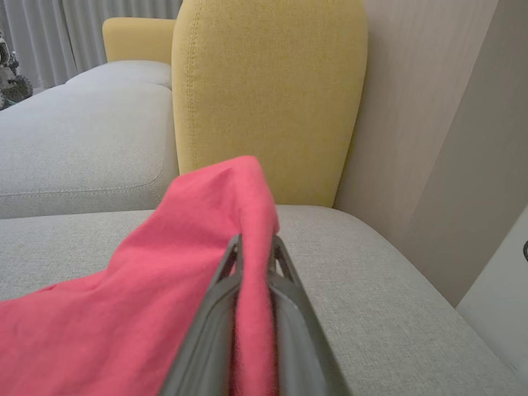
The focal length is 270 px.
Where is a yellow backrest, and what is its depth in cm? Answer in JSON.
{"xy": [268, 54], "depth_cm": 37.5}
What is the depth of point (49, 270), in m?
0.252
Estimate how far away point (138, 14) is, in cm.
273.6
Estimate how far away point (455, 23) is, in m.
0.300
